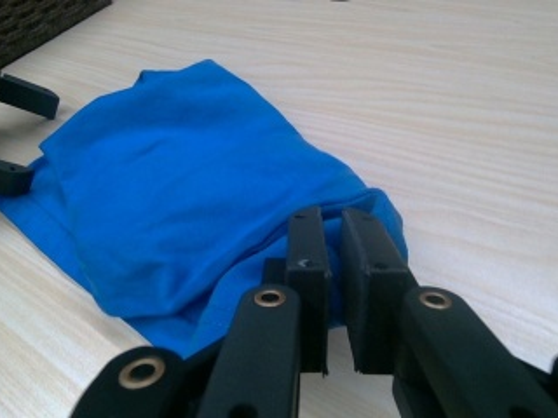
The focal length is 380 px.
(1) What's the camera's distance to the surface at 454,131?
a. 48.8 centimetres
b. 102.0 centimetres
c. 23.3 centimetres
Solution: c.
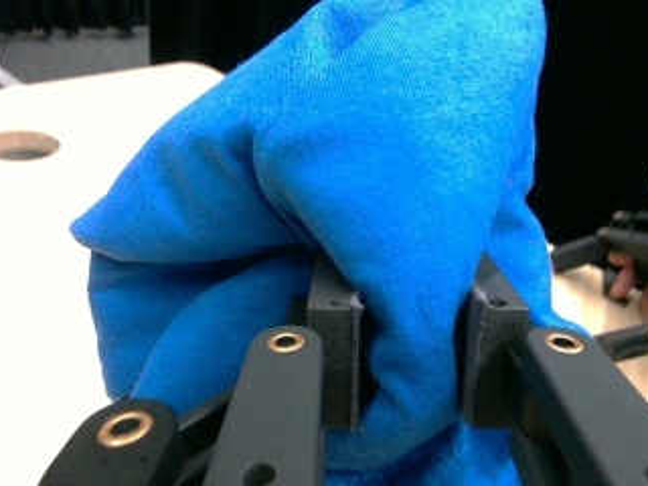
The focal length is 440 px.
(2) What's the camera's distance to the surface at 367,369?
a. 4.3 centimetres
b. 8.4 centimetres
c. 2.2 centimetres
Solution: b.
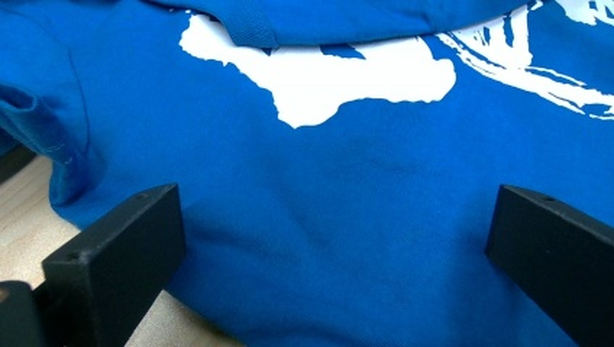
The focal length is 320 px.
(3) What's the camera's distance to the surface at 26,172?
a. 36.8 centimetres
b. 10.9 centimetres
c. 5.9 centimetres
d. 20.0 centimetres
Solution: b.
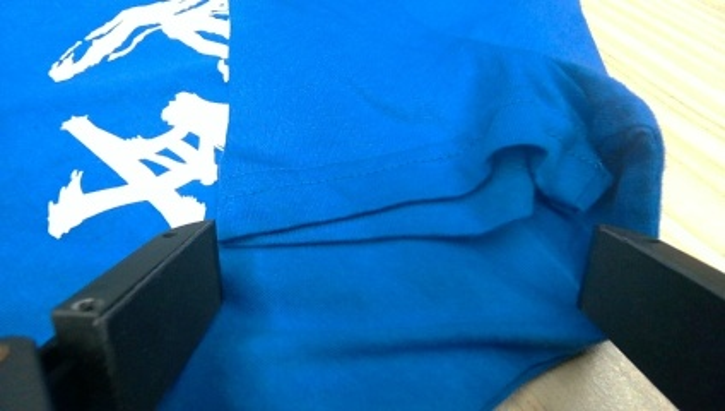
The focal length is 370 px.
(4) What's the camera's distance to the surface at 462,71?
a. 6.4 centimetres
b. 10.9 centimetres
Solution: b.
